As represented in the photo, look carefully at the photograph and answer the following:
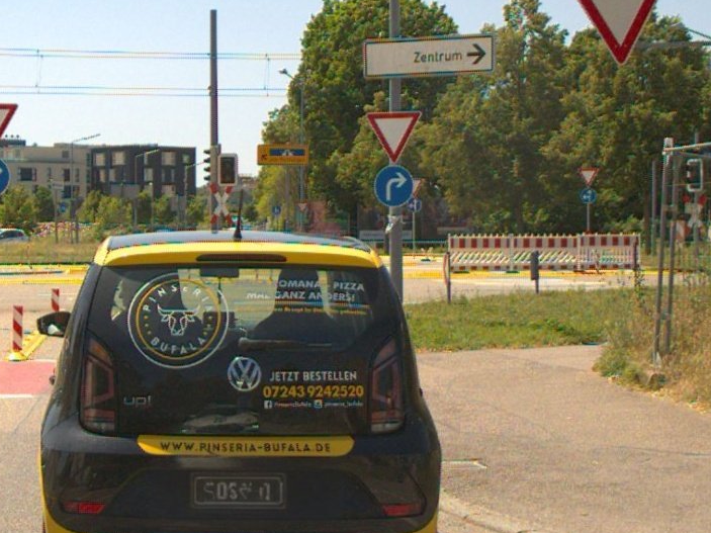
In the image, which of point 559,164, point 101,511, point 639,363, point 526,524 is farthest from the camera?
point 559,164

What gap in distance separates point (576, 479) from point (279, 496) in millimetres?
3998

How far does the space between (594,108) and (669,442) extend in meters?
72.2

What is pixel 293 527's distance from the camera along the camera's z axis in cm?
603

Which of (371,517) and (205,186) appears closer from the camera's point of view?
(371,517)

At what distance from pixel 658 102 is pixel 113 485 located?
76350 millimetres

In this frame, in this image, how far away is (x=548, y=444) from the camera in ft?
35.8

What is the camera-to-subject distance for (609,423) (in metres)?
11.7

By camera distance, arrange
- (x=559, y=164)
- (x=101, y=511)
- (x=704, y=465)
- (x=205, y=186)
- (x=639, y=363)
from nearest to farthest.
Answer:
(x=101, y=511)
(x=704, y=465)
(x=639, y=363)
(x=205, y=186)
(x=559, y=164)

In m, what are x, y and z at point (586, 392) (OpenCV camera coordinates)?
(1.90, 1.00, 13.94)

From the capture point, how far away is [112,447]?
601 centimetres

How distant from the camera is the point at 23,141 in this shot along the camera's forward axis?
24127 mm

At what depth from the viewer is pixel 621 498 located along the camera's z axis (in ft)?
30.1

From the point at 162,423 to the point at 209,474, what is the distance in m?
0.28

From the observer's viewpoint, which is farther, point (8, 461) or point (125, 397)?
point (8, 461)

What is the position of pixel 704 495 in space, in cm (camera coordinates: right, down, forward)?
(188, 119, 923)

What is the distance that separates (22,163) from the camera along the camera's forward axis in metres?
24.1

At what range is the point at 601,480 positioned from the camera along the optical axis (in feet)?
31.9

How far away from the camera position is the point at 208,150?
170 ft

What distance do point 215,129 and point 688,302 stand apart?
45634 mm

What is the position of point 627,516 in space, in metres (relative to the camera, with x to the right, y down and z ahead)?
(1.41, 1.24, 8.78)

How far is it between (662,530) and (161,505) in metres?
3.25

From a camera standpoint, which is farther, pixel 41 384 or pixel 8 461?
pixel 41 384
